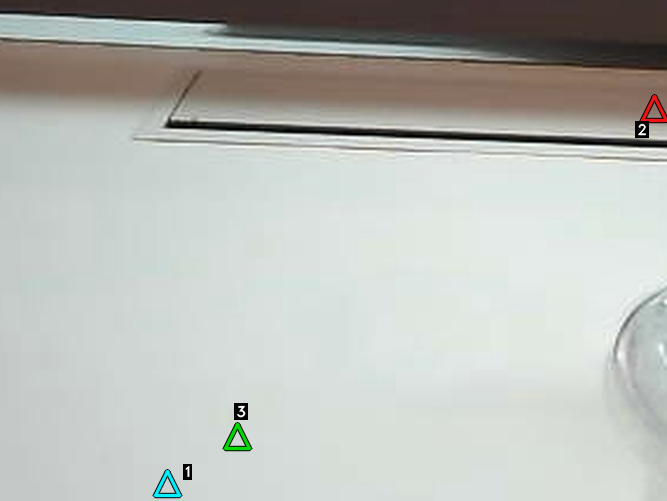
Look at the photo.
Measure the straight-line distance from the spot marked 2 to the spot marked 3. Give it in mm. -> 390
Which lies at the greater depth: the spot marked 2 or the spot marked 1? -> spot marked 2
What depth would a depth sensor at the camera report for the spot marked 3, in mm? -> 388
